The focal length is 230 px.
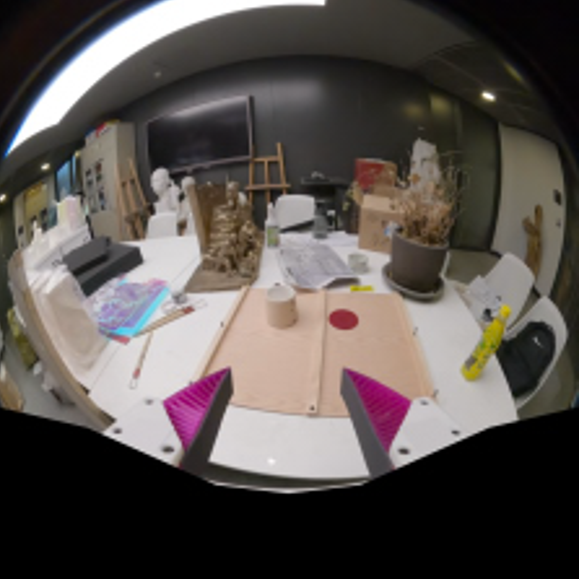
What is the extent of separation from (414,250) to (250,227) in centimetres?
65.6

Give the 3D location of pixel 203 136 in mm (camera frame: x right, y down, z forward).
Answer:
(-1036, -1852, 2133)

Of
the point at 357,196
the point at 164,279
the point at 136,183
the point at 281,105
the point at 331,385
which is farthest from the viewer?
the point at 136,183

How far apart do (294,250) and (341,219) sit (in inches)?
46.39

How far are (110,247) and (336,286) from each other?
142.6 cm

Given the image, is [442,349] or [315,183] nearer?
[442,349]

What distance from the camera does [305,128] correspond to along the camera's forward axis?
85.20 inches

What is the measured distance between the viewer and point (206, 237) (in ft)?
2.888

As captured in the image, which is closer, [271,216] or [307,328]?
[307,328]

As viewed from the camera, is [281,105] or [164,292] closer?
[164,292]

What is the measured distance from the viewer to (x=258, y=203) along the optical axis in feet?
8.878

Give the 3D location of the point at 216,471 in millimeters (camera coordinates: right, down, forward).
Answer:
(-435, 1095, 967)

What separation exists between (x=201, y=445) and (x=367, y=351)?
0.546 metres

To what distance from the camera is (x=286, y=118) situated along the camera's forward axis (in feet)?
6.893

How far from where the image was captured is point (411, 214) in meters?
0.689

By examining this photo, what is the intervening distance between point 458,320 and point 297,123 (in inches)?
102.17

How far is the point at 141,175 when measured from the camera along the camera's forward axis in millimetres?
2461

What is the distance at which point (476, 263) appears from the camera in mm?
2596

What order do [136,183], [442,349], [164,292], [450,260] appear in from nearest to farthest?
[442,349] → [164,292] → [136,183] → [450,260]

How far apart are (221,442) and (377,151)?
2977 mm

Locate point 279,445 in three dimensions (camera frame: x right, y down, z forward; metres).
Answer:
(-0.020, 0.304, 0.366)

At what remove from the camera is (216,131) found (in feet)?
6.903

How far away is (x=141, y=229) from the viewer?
258.8 cm
